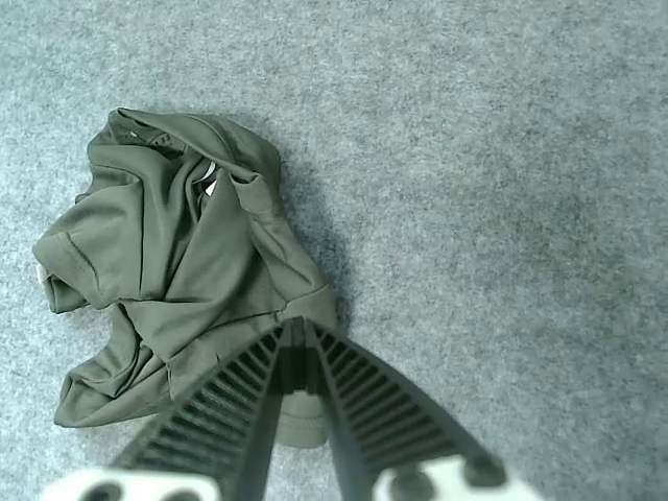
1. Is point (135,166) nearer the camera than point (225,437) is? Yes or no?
no
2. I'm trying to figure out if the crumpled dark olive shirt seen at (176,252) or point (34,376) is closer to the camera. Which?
crumpled dark olive shirt seen at (176,252)
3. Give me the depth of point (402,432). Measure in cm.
8.8
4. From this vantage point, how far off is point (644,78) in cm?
29.1
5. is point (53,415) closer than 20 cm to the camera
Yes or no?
no
